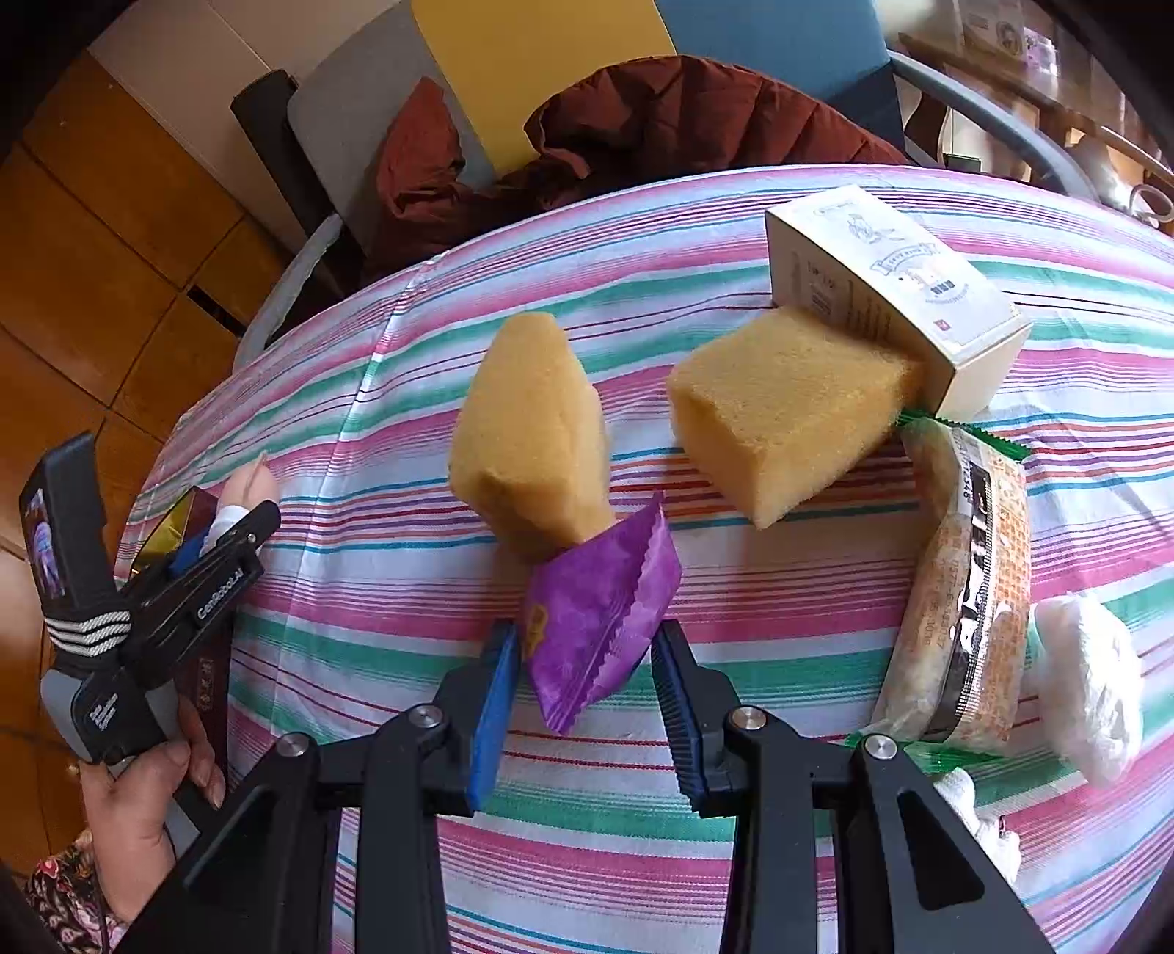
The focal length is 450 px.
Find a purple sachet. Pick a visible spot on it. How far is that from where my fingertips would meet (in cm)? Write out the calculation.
Where the fingertips would meet: pixel (587, 637), depth ≈ 12.9 cm
Purple sachet: pixel (594, 624), depth ≈ 10.0 cm
Forward = object depth − fingertip depth = 10.0 − 12.9 = -2.9 cm
Right of the fingertips ≈ 0.1 cm
Down from the fingertips ≈ -1.1 cm
Straight-line distance = √(forward² + right² + down²) = √((-2.9)² + 0.1² + (-1.1)²) = 3.1 cm
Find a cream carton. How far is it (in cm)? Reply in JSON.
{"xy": [888, 293], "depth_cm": 10.3}
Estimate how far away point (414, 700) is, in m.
0.157
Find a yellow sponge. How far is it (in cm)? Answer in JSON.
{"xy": [532, 433], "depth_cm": 11.2}
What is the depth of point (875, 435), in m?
0.114
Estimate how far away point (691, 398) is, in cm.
13.1
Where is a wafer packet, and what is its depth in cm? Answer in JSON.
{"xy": [968, 587], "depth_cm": 8.3}
